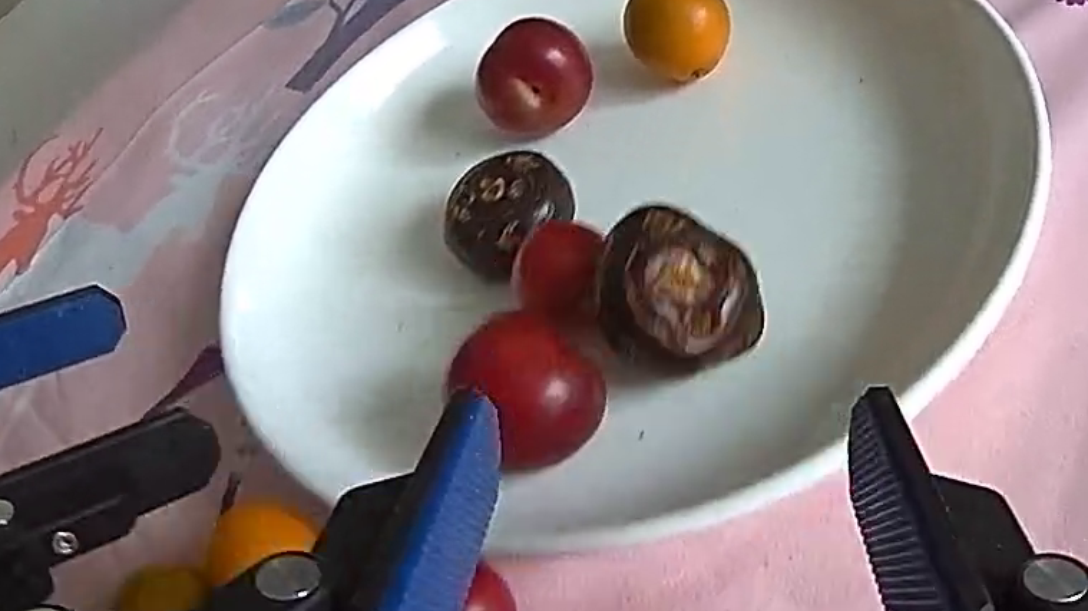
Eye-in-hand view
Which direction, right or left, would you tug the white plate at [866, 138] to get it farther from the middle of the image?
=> right
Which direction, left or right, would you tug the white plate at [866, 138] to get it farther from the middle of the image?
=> right
